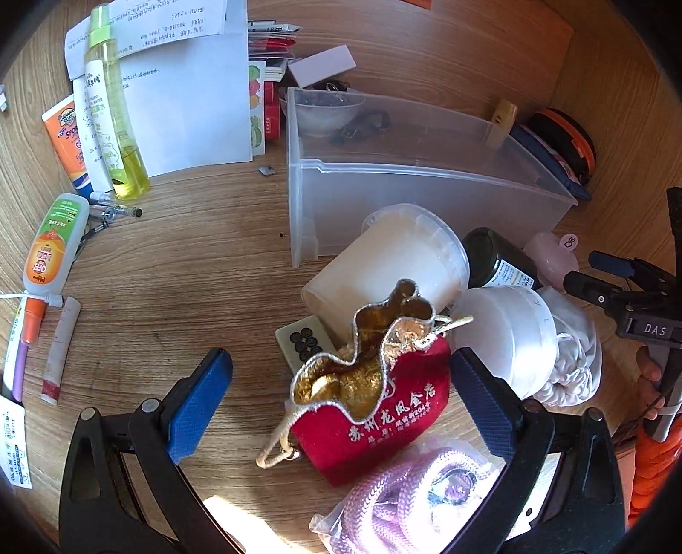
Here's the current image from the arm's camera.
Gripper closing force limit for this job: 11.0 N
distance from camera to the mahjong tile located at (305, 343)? roughly 124 millimeters
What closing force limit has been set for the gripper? 11.0 N
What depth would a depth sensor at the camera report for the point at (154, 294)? roughly 145 millimeters
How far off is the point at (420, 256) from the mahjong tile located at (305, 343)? roughly 68 millimeters
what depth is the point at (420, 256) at roughly 108 millimeters
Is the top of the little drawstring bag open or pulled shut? The top of the bag is open, showing its gold lining.
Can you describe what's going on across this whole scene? A black gripper with blue pads is positioned around a small red and gold drawstring pouch on a wooden surface. Nearby are a clear plastic box, tubs, a dark jar, a coil of purple cord, and various bottles, tubes and papers. Another gripper device and part of a person's hand are visible at the right edge.
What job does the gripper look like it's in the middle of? Handling a small red pouch
